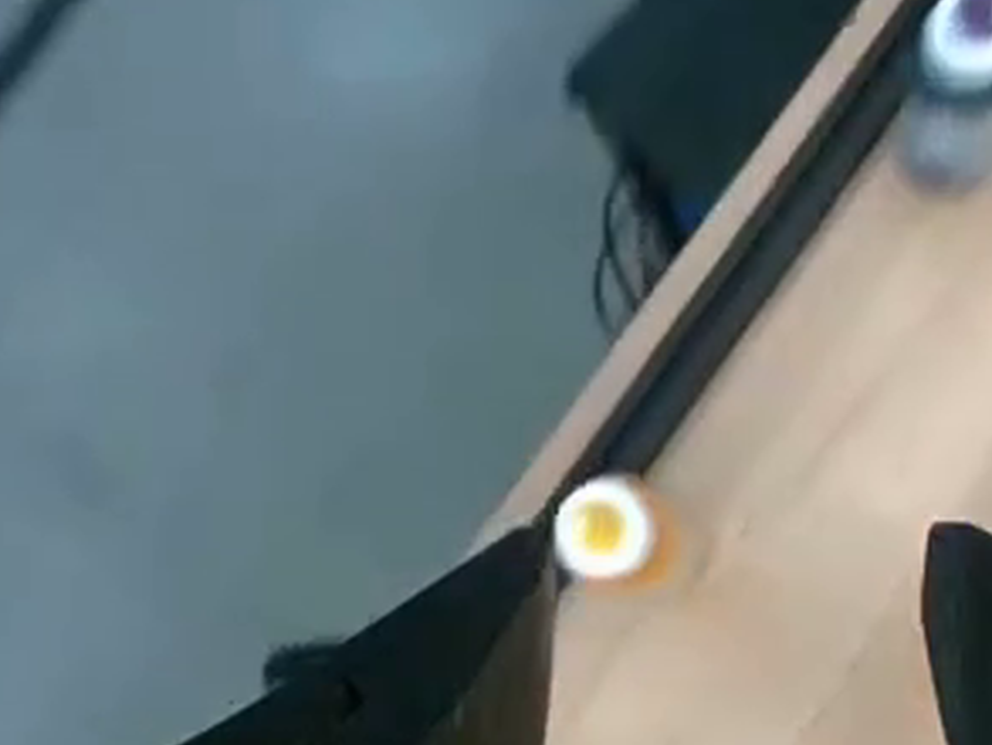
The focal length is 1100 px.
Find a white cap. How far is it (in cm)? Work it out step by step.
Pixel: (607, 523)
Edge pixels: (553, 528), (655, 528)
Size in the image = 655 - 553 = 102 px
Real size ≈ 2.9 cm
Depth = focal length × real size / size in the image = 1100 × 2.9 / 102 = 31.3 cm
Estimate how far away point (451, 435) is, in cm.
132.7
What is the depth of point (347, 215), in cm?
141.9
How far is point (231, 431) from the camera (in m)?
1.376
